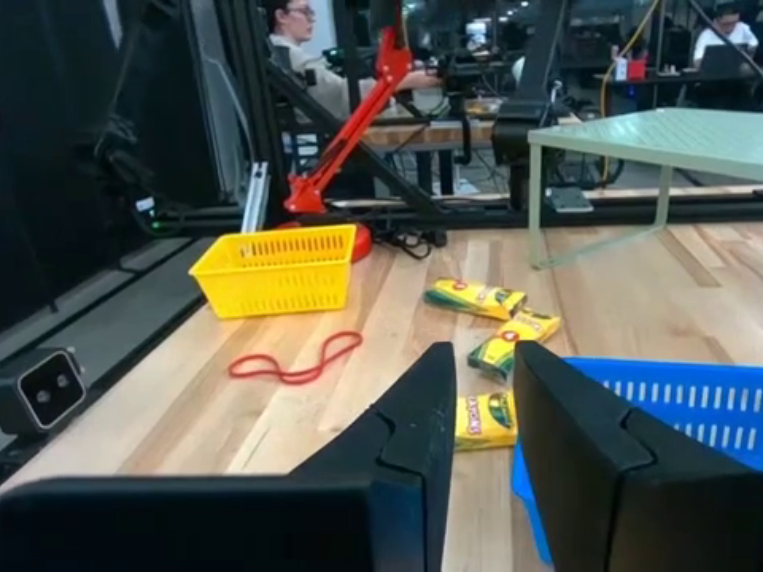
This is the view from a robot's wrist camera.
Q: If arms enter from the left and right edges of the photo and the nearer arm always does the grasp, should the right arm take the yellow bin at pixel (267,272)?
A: no
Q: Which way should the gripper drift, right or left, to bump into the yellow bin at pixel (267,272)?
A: left
